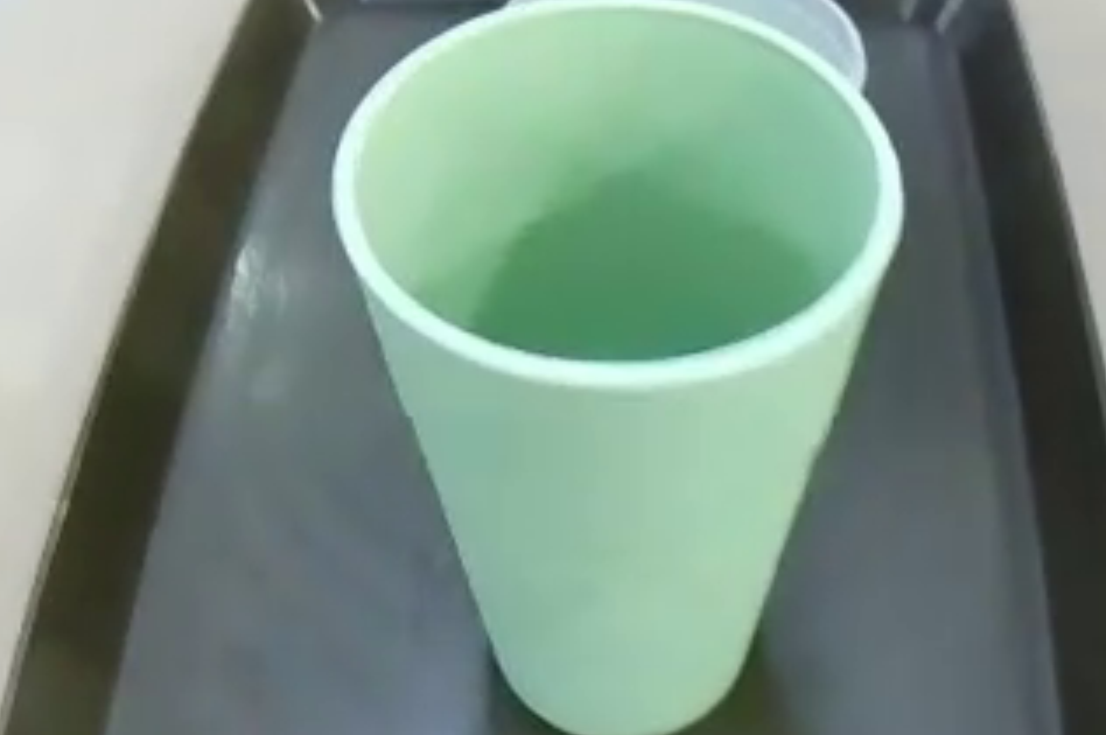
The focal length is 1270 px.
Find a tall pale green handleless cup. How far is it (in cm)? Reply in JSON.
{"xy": [621, 211], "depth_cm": 24.5}
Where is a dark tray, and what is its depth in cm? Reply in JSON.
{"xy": [264, 701], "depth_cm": 31.5}
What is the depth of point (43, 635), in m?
0.300
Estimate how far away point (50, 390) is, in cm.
37.0
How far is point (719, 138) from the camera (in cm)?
22.6
